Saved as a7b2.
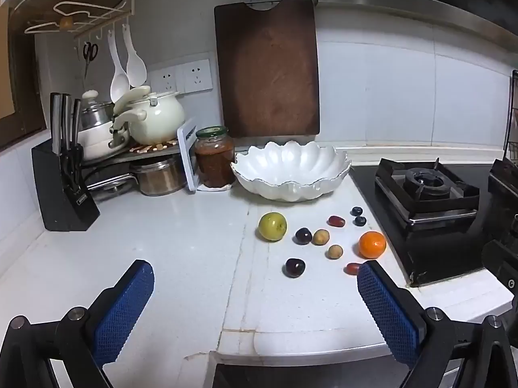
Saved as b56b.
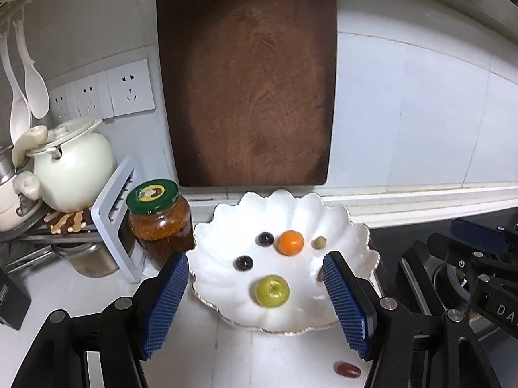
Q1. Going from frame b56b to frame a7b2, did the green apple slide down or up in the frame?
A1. Up

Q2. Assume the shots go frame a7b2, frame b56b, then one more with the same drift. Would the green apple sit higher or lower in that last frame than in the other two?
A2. Lower

